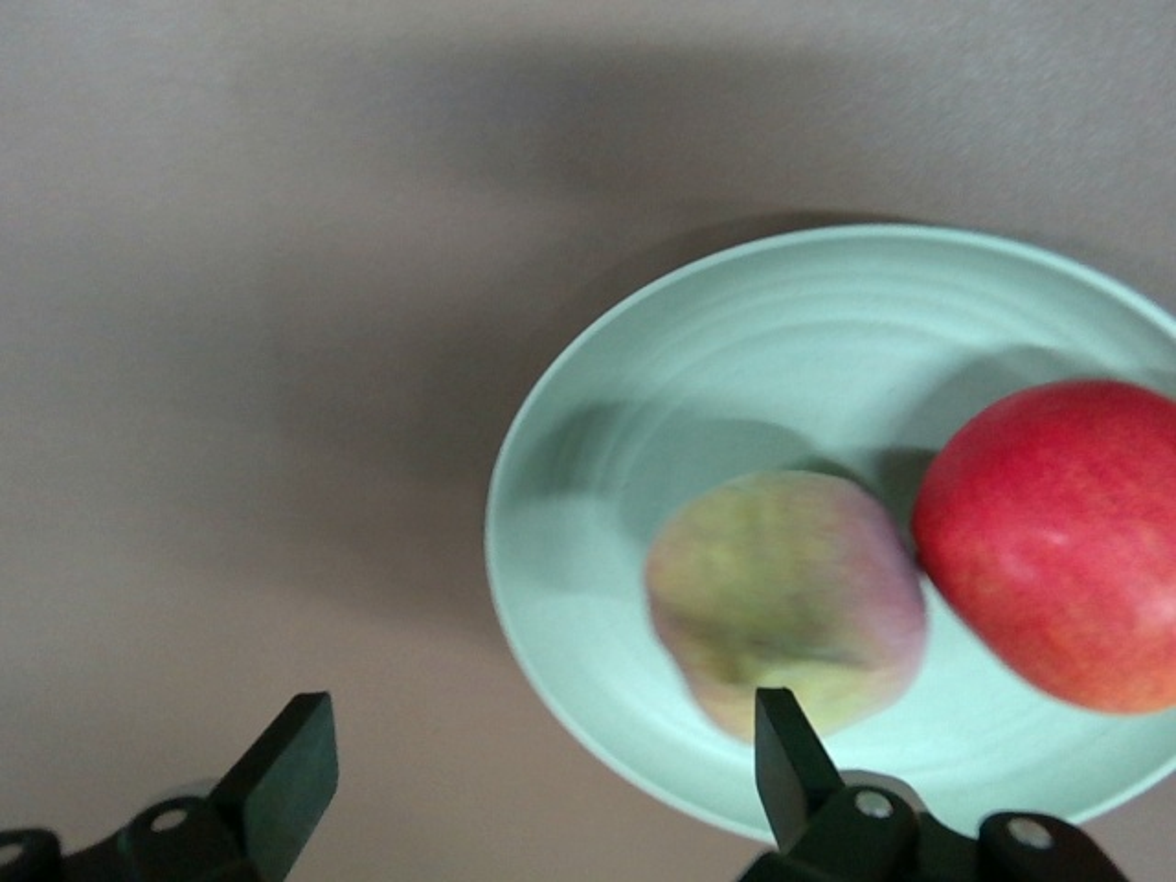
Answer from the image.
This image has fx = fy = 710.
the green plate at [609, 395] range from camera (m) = 0.221
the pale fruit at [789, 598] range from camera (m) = 0.165
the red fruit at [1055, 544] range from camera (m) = 0.153
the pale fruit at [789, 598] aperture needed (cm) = 6.5
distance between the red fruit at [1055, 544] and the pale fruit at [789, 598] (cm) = 5.8
